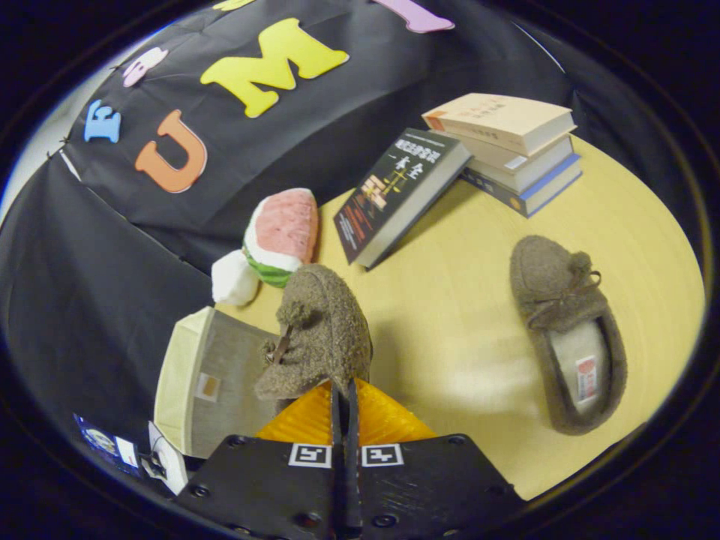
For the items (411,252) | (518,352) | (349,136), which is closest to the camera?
(518,352)

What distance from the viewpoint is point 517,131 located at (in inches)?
8.21

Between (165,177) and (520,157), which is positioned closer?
(520,157)

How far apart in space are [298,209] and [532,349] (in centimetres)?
53.4

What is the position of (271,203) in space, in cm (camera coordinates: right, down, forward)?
(-20.7, -18.1, 52.5)

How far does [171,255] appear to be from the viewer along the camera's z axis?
2.906 feet

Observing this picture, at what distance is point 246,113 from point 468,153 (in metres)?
0.636

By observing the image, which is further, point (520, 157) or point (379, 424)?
point (520, 157)

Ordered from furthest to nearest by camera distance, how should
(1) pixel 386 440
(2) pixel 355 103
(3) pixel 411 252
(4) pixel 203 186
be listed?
1. (4) pixel 203 186
2. (2) pixel 355 103
3. (3) pixel 411 252
4. (1) pixel 386 440

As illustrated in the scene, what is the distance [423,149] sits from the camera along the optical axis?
33.7 centimetres

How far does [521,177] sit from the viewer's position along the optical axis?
9.37 inches

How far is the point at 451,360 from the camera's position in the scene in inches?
9.93

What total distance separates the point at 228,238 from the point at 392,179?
0.798 m

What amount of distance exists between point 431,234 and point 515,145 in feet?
0.721

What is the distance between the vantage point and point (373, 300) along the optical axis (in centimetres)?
37.2

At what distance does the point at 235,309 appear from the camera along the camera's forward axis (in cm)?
59.7

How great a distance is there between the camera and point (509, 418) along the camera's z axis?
168mm

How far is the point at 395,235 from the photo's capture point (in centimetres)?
37.2

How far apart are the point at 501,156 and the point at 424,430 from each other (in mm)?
350

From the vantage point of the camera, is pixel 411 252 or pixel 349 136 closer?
pixel 411 252

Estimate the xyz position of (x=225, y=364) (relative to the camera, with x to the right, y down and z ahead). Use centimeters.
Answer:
(-18.5, 14.9, 27.1)

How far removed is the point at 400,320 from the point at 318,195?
59.9 centimetres

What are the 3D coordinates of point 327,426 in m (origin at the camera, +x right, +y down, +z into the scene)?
(-0.013, 0.076, 0.081)
